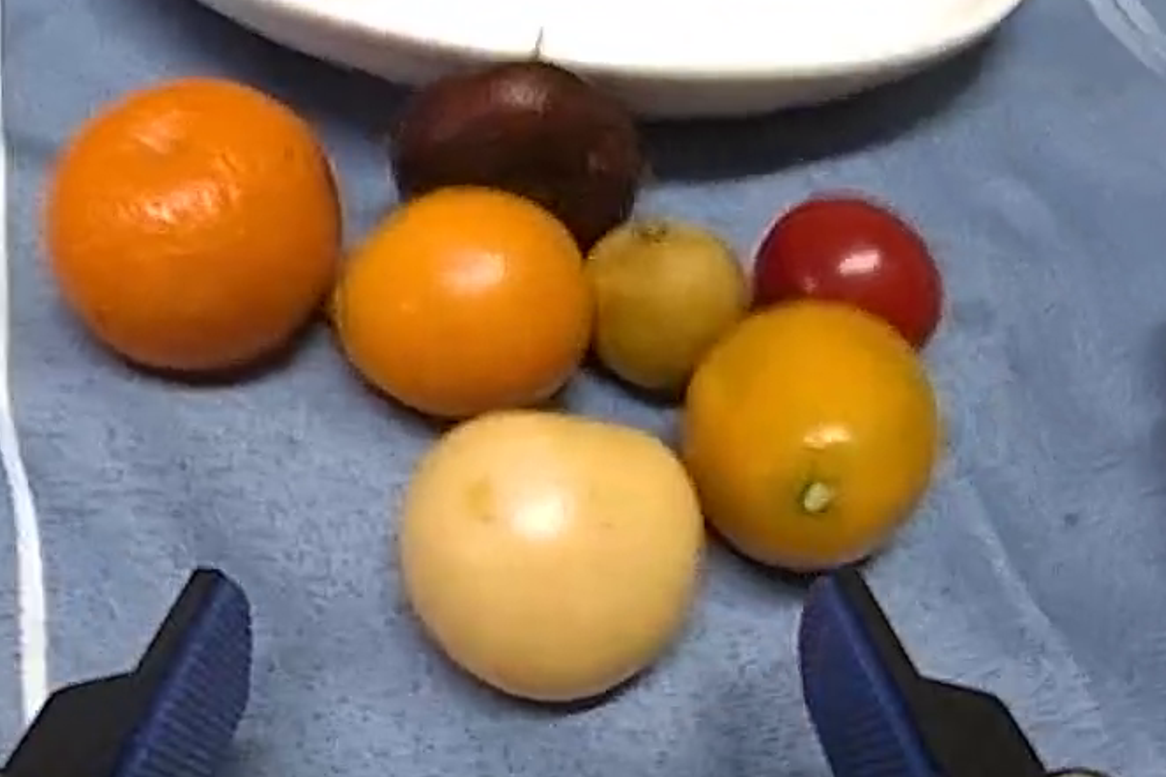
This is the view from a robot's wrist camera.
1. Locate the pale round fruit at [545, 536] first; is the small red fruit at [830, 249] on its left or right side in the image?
right
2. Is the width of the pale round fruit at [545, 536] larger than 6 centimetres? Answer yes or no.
no
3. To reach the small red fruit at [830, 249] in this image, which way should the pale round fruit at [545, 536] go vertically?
up
